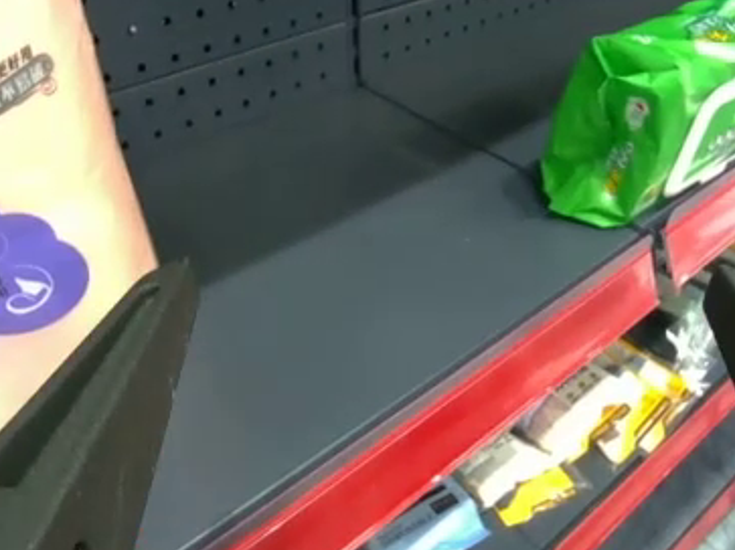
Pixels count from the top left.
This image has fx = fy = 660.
> The grey shelf board at (365, 326) is how far from the point at (90, 51) in mm?
179mm.
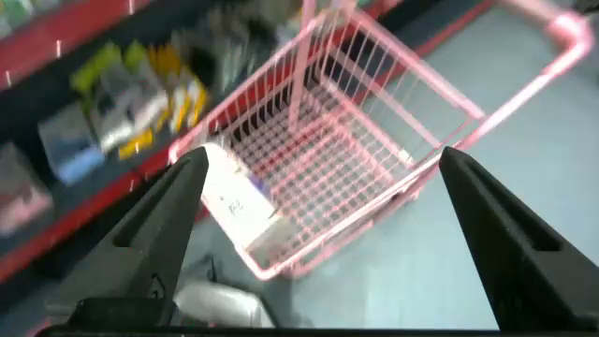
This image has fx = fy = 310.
> The white pack at (238, 201) is how far from the point at (407, 81) in mm?
1071mm.
